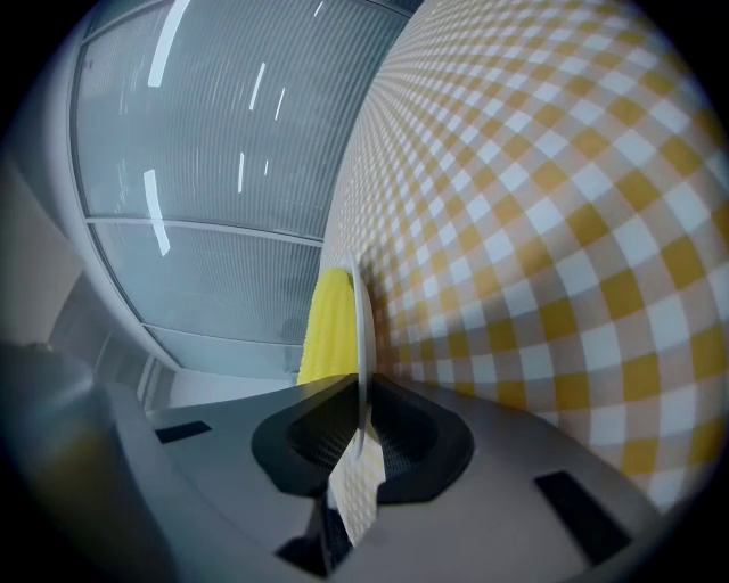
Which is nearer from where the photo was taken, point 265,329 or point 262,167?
point 262,167

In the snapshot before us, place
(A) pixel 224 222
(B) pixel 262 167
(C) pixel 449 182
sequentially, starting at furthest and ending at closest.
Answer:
(A) pixel 224 222
(B) pixel 262 167
(C) pixel 449 182

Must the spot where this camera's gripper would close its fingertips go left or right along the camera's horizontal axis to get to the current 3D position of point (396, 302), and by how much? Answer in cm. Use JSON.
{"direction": "right", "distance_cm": 2.8}

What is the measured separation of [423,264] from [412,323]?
34mm

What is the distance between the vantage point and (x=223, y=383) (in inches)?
69.90

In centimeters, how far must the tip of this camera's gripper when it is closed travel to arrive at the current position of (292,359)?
189.9

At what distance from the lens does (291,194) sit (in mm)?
639

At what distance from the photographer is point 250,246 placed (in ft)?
2.478

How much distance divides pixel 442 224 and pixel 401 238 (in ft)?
0.128

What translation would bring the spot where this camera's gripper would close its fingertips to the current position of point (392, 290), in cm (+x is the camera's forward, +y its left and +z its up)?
(1.5, -2.6, 5.2)

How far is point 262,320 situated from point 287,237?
0.735 m

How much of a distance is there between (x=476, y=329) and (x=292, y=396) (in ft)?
0.279

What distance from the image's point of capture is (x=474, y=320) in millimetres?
61

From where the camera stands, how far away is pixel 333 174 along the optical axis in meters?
0.618

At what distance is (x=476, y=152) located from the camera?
0.197 feet

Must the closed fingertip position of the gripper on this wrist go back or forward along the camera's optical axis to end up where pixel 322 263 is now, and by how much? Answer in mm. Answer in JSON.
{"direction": "forward", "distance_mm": 389}

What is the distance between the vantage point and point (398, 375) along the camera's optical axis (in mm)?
101

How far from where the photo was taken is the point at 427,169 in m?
0.095

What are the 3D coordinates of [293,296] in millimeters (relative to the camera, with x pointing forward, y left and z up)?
(1054, 464, -41)

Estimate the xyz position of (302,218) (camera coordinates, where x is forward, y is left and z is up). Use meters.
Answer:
(0.726, 0.289, 0.330)

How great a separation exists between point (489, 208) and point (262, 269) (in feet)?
3.351

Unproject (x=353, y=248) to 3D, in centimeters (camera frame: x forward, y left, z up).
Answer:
(22.4, 1.6, 5.5)

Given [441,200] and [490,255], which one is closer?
[490,255]

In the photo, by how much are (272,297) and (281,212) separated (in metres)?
0.570

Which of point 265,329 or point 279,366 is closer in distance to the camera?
point 265,329

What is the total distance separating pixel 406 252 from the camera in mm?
111

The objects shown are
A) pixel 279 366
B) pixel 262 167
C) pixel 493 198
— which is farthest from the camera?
pixel 279 366
